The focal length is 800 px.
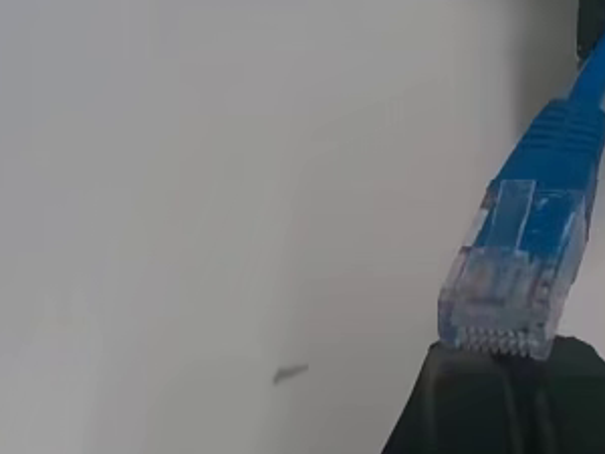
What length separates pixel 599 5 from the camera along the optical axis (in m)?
0.117

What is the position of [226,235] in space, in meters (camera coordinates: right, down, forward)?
(-0.015, 0.002, 0.172)

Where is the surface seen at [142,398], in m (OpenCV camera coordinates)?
(-0.029, 0.032, 0.153)

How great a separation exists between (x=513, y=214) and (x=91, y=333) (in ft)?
0.331

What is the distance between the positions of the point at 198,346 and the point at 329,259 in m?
0.031

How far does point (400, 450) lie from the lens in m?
0.070

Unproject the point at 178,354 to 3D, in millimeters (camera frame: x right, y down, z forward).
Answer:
(-23, 25, 157)

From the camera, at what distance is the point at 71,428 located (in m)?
0.153

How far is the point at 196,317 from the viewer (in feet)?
0.529

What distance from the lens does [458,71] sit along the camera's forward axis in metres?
0.186

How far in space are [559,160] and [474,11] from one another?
0.111 m

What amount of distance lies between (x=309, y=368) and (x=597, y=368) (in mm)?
78

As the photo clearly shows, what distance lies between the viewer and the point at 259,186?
0.178 metres

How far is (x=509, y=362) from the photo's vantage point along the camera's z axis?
0.260 ft

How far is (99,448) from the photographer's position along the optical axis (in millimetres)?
149

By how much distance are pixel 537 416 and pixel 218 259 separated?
0.107m

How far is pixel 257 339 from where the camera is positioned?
6.08 inches
